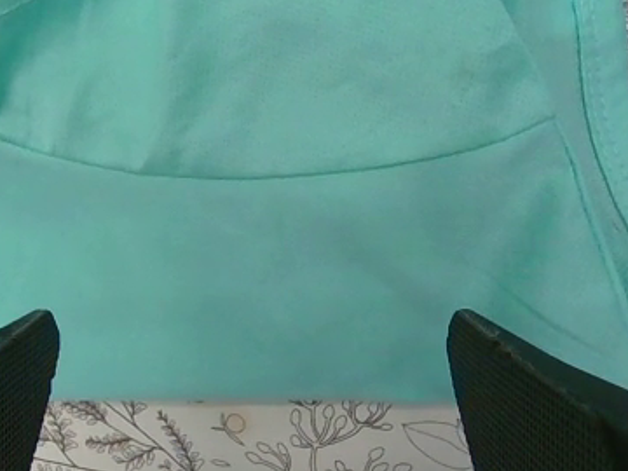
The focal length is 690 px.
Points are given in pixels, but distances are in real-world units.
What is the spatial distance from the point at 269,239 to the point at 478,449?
0.365ft

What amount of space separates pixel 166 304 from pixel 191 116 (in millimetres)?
64

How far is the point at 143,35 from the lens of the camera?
0.223 metres

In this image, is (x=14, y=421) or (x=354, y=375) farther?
(x=354, y=375)

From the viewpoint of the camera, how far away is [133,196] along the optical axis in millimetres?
230

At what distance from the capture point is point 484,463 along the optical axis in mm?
128

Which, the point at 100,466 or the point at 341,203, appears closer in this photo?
the point at 341,203

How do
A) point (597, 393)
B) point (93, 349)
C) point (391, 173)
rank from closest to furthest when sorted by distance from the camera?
1. point (597, 393)
2. point (391, 173)
3. point (93, 349)

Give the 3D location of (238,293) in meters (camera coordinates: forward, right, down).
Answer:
(0.229, -0.026, 0.020)

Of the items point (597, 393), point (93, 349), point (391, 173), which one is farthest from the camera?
point (93, 349)

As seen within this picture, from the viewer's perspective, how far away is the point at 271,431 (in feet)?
0.764

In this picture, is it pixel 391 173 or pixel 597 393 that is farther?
pixel 391 173

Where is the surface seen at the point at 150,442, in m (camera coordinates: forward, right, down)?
(0.239, -0.058, 0.073)

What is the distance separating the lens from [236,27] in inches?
8.63

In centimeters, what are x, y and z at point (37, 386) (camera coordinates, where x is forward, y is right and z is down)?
(13.1, -5.5, 3.0)

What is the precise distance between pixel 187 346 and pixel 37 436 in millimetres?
102

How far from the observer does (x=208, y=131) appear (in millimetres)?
224

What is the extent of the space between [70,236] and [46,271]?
0.053ft

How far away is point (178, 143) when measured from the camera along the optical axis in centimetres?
22.6

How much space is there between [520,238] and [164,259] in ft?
0.378

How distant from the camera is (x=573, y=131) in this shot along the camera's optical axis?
0.210 metres

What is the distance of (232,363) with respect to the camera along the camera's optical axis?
0.232 meters

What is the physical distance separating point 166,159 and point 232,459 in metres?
0.106
